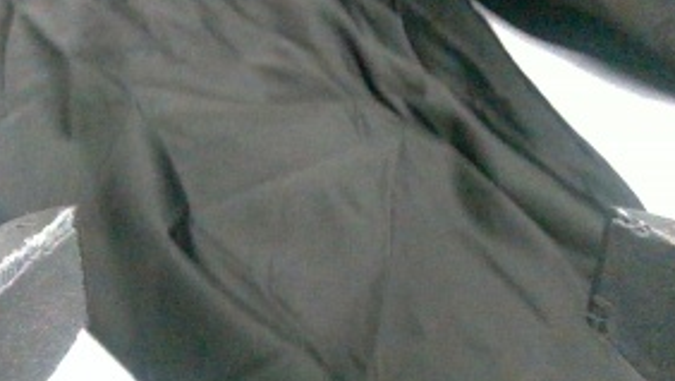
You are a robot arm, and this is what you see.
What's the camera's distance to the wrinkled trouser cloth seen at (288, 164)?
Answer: 16.4 centimeters
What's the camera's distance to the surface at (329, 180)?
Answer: 16.5 centimeters
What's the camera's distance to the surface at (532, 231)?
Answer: 18.0 centimeters
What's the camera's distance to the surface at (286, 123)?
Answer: 17.2 centimeters
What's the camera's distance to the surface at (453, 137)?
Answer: 18.6 centimeters
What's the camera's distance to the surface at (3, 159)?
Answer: 13.4 centimeters
